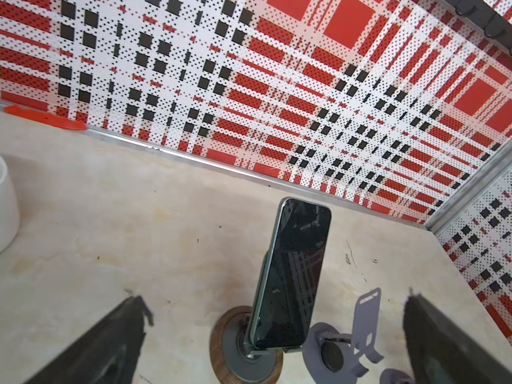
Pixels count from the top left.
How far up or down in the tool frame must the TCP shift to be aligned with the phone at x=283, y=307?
0.173 metres down.
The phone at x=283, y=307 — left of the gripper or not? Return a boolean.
False
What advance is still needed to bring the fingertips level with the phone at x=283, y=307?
0.127 metres.
